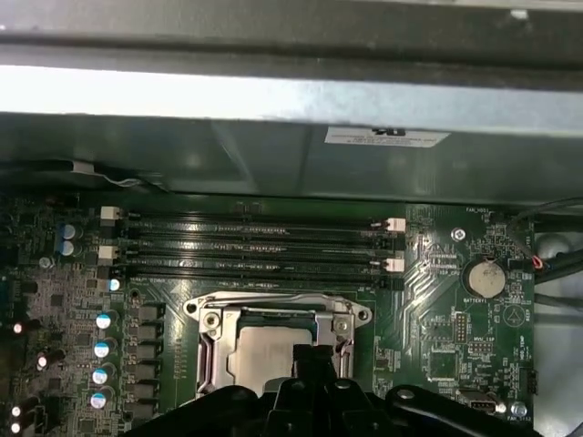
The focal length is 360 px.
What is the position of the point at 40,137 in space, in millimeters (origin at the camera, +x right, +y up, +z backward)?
(-84, 29, -120)

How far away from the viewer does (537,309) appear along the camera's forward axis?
0.705 feet

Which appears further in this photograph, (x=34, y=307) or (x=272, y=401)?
(x=34, y=307)

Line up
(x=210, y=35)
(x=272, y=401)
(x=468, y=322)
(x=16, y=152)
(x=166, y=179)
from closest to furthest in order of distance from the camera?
1. (x=210, y=35)
2. (x=272, y=401)
3. (x=16, y=152)
4. (x=166, y=179)
5. (x=468, y=322)

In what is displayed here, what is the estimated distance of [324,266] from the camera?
0.198 m

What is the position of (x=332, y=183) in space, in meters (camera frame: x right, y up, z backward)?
(0.019, 0.017, -0.159)

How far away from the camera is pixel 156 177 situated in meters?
0.174

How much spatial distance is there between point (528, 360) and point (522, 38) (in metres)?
0.204

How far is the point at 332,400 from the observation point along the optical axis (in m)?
0.107

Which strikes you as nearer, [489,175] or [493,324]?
[489,175]

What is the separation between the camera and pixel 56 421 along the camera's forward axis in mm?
193

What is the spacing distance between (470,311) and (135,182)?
19.3 cm

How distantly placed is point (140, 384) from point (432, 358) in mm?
158

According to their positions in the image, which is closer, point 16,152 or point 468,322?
point 16,152

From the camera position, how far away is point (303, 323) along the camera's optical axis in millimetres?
193

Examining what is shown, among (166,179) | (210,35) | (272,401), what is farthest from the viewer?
(166,179)

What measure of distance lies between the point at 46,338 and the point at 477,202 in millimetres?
246

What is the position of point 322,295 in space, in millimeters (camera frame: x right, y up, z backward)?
(18, -39, -195)

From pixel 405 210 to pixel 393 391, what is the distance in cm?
11.5

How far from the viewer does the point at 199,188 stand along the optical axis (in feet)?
0.616

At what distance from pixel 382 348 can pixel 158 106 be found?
182mm

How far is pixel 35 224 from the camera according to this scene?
0.200 meters

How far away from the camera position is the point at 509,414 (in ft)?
0.643
